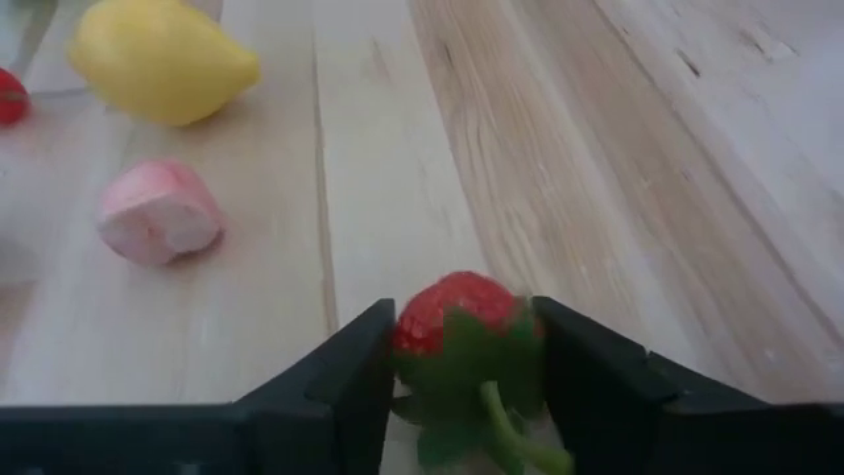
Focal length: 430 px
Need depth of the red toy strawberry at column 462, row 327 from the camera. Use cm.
8.6 centimetres
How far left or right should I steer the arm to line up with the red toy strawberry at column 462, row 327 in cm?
0.3 centimetres to the left
